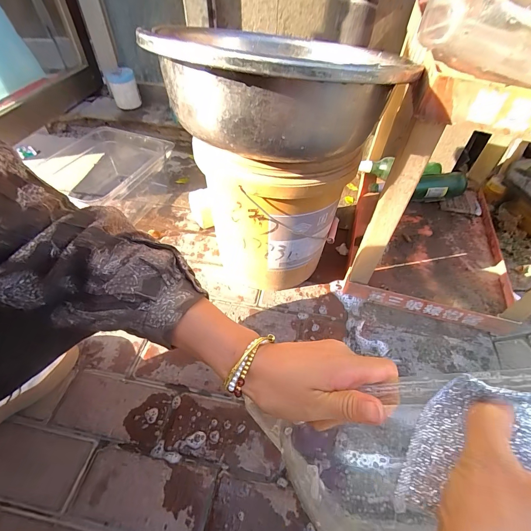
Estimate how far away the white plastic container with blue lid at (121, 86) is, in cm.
102.8
